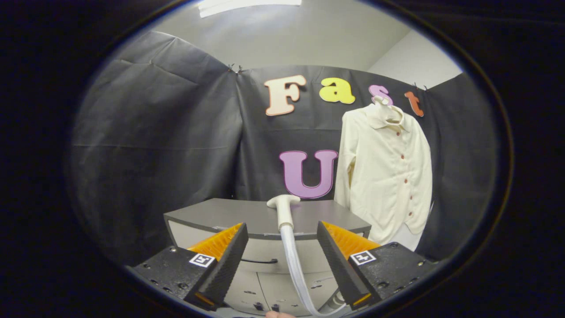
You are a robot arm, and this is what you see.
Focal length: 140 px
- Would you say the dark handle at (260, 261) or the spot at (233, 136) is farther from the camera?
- The spot at (233, 136)
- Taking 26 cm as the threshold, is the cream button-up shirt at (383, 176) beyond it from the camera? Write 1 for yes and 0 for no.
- 1
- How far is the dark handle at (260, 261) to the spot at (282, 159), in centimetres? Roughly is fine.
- Approx. 60 cm
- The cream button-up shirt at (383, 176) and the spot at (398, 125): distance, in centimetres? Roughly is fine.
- Approx. 24 cm
